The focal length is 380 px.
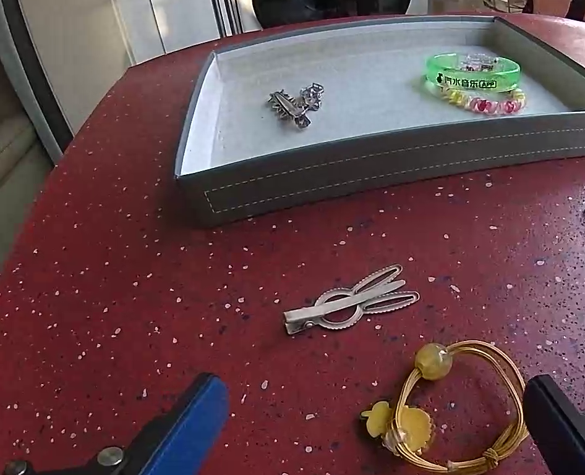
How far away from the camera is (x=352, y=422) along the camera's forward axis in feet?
0.40

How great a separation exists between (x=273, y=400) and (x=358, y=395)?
3.2 centimetres

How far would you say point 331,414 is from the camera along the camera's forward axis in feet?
0.41

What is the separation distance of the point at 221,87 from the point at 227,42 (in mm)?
173

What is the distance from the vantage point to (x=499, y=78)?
0.22 m

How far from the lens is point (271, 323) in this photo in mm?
158

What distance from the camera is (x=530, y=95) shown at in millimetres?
243

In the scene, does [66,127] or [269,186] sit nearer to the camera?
[269,186]

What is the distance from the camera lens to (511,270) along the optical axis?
14.9 cm

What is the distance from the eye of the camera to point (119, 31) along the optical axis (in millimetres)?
782

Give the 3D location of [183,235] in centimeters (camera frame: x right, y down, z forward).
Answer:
(-6.2, -0.2, 20.9)

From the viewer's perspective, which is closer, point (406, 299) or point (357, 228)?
point (406, 299)

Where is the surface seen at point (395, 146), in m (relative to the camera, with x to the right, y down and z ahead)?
(0.049, -0.045, 0.179)

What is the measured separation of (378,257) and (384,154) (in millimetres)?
52

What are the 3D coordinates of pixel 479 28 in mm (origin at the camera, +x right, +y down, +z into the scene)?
(178, -223, 317)

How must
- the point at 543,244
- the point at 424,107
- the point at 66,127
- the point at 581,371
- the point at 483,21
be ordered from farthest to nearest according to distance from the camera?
the point at 66,127 → the point at 483,21 → the point at 424,107 → the point at 543,244 → the point at 581,371

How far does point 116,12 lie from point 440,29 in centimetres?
80.7

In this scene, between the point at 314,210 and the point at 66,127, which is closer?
the point at 314,210

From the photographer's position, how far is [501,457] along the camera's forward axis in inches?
3.73

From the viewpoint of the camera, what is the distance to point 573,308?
0.420ft

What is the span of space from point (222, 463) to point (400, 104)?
24.3 cm

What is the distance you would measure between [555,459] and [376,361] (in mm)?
77

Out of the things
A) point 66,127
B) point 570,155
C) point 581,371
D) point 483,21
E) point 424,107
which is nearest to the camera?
point 581,371
